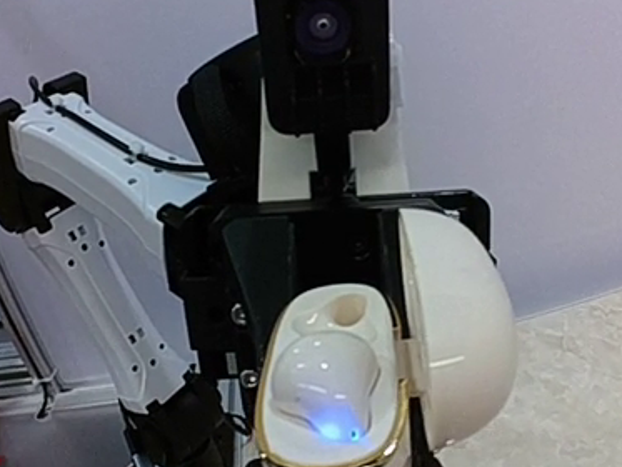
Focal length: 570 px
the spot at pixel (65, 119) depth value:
37.8 cm.
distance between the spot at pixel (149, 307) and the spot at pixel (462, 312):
70.9 cm.
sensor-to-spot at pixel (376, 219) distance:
16.5 cm.
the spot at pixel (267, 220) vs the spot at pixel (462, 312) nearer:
The spot at pixel (462, 312).
